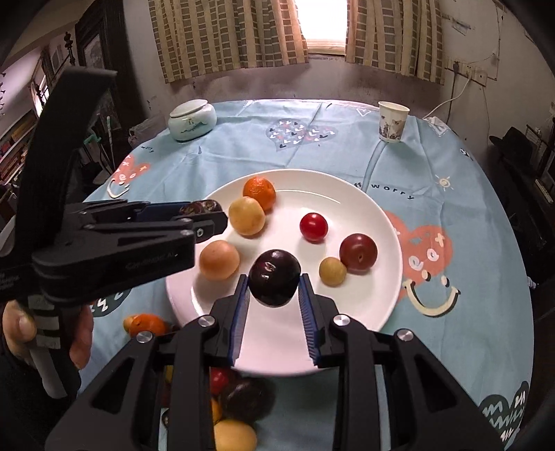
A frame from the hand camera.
[request] For the dark plum seen at (274,274) to reach the location of the paper cup seen at (394,115), what distances along the camera's left/right, up/down and forward/back are needed?
[reply] Right: 9.7 in, up: 10.1 in and forward: 9.4 in
[request] Is the 0.6 in finger gap too small to fit the red tomato seen at (313,226)?
[reply] Yes
[request] can you tell me if the red tomato seen at (313,226) is down or up from the paper cup in the picture?
[reply] Down
[request] right or left: where does the paper cup have to go to get to the white plate seen at (274,343)?
[reply] Left
[request] The paper cup is the goal: which vertical direction on screen gets the white plate seen at (274,343) there?
[reply] Up
